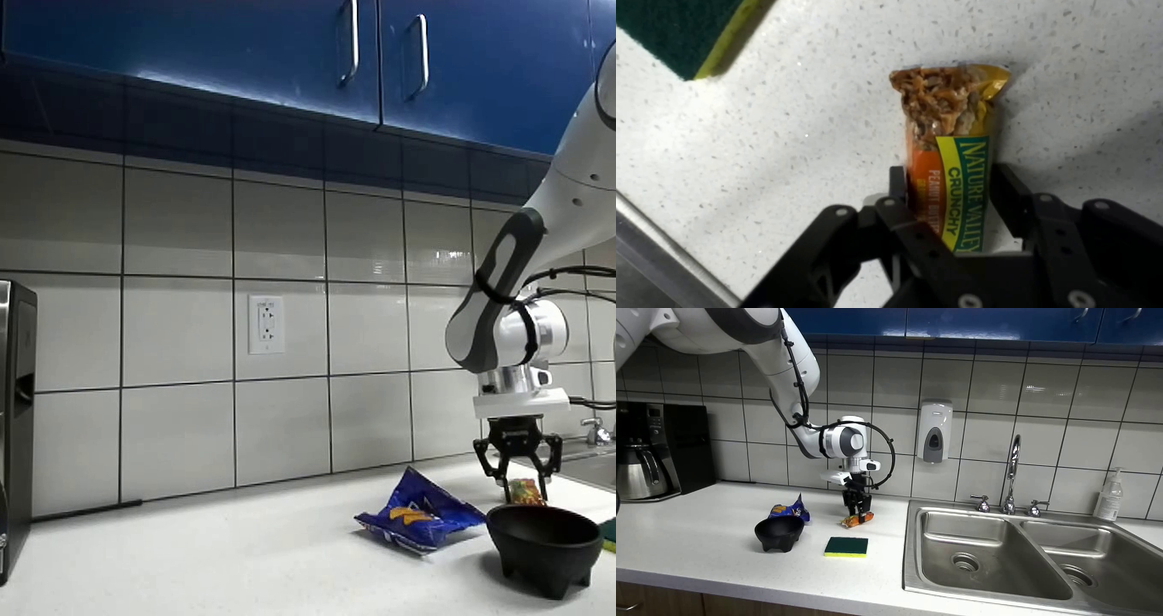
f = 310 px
(1) Please report the distance between the lens and the candy bar located at x=948, y=149. (in cm) Leave out the unit.
Solution: 14.1
(2) Tell me how far into the scene the point at x=766, y=103 sits, measured from the camera. (in cm) Leave out the unit.
Solution: 17.1
(3) Where along the depth axis is the point at x=1077, y=127, counting from the camera? (in cm) Leave out the unit.
Solution: 15.8
(4) If I'm looking through this camera, how far away is the point at x=1014, y=157? (in cm) Leave out the unit.
Solution: 16.7
